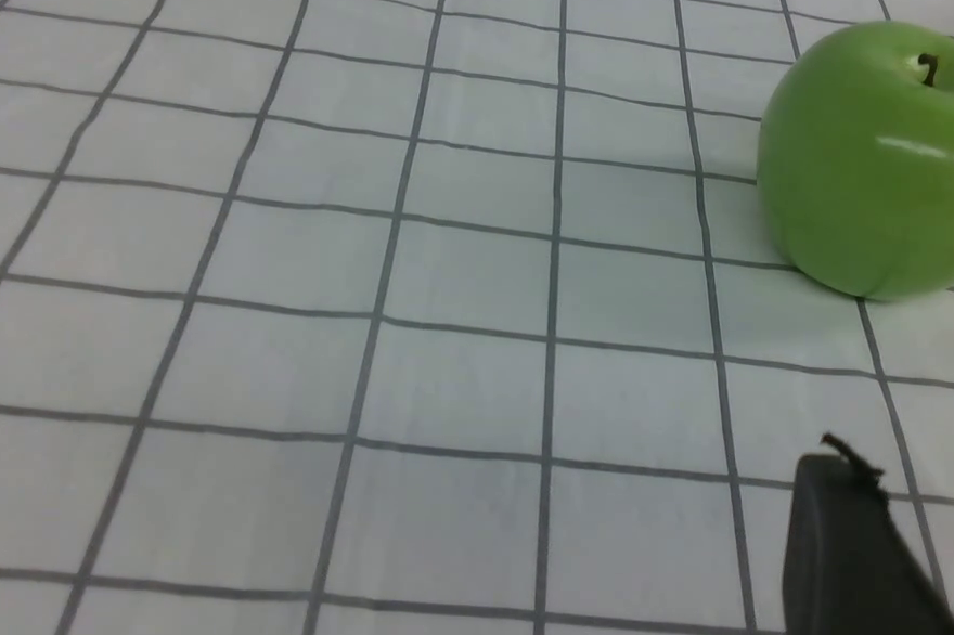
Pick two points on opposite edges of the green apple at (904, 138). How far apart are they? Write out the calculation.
Real size ~ 7.8 cm
Edges: (848, 293), (942, 36)
Size in the image = sqrt((942 - 848)**2 + (293 - 36)**2) = 274 px
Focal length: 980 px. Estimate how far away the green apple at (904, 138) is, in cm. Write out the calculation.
Depth = focal length * real size / size in the image = 980 * 7.8 / 274 = 27.9 cm
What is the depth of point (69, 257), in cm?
25.6
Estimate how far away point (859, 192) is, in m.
0.268
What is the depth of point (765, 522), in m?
0.239
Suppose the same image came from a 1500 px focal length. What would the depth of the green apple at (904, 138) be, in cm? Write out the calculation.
Depth = focal length * real size / size in the image = 1500 * 7.8 / 274 = 42.7 cm
